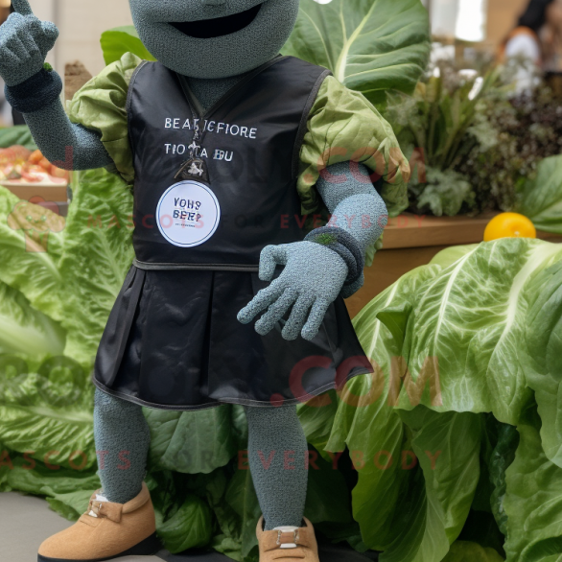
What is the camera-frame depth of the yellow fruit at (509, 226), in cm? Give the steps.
Edges: (483, 233), (536, 230)
Actual size across the view: about 13.3 cm
Size in the image = sqrt((536 - 483)^2 + (233 - 230)^2) = 53 px
Focal length: about 950 px
Depth = focal length * actual size / size in the image = 950 * 13.3 / 53 = 238.4 cm
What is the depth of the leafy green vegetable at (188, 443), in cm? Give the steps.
Edges: (150, 442), (233, 442)
Actual size across the view: about 18.6 cm
Size in the image = 233 - 150 = 83 px
Depth = focal length * actual size / size in the image = 950 * 18.6 / 83 = 212.9 cm
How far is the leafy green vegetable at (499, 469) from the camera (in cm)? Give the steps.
Edges: (513, 426), (499, 530)
Actual size across the view: about 20.9 cm
Size in the image = sqrt((513 - 499)^2 + (530 - 426)^2) = 105 px
Depth = focal length * actual size / size in the image = 950 * 20.9 / 105 = 189.1 cm
